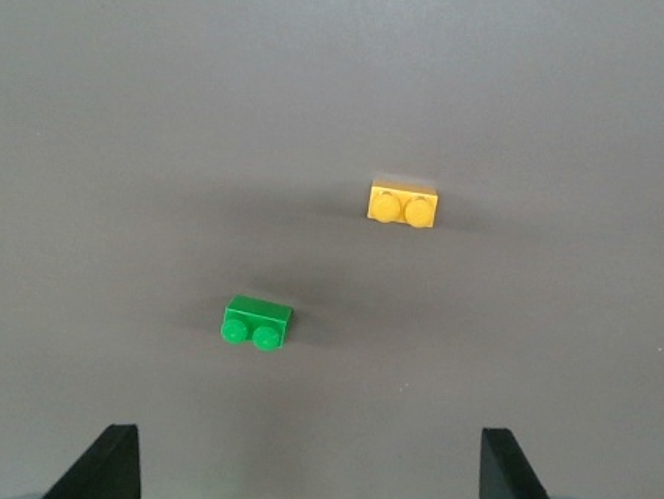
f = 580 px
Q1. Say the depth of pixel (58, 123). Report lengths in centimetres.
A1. It's about 58.4cm away.

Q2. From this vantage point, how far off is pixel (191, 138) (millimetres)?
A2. It's about 577mm away.

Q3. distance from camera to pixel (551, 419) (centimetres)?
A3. About 64.4cm from the camera.

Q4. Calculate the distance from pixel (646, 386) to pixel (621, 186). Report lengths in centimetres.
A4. About 22.8cm.

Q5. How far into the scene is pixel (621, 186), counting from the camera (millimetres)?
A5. 556mm from the camera.

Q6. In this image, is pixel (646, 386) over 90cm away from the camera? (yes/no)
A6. No

